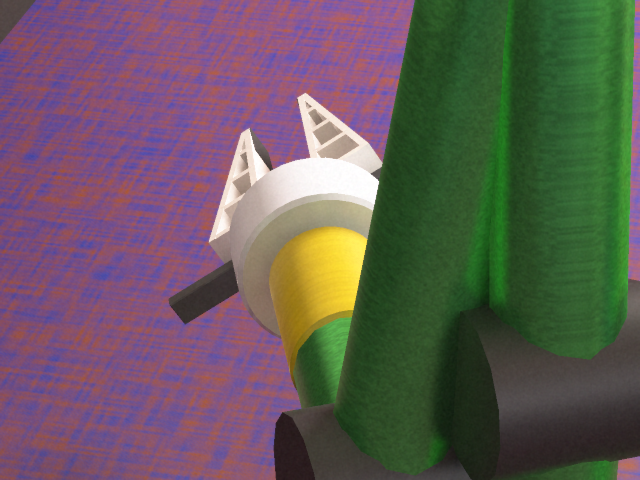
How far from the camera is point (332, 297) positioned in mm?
781

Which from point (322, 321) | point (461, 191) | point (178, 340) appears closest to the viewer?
point (461, 191)

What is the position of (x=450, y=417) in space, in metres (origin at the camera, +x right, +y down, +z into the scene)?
(0.041, 0.055, 0.688)

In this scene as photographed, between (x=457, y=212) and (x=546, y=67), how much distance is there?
0.182 ft

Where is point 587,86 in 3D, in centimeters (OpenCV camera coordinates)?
(7.5, -4.3, 62.1)

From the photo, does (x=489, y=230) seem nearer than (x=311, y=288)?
Yes

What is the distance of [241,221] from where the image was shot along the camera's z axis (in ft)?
2.768

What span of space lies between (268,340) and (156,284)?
2.92 inches

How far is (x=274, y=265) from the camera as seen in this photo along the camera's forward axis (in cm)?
82.7

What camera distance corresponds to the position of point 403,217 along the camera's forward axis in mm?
655

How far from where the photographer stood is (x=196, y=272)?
3.538 feet

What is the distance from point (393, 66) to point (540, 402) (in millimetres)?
646

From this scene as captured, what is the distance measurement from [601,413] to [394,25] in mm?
695

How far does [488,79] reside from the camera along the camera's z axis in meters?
0.629

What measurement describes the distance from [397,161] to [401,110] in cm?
1.5

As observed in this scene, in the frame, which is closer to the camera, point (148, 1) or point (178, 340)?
point (178, 340)

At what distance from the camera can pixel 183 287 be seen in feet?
3.498

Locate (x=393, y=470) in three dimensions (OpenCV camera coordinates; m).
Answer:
(0.023, 0.072, 0.692)

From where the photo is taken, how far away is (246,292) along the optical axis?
838mm

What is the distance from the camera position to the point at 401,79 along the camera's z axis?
0.648 m

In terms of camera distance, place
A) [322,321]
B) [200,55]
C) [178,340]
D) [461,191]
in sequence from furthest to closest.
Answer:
[200,55]
[178,340]
[322,321]
[461,191]

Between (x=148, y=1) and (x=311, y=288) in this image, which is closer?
(x=311, y=288)

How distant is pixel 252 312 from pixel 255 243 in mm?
30
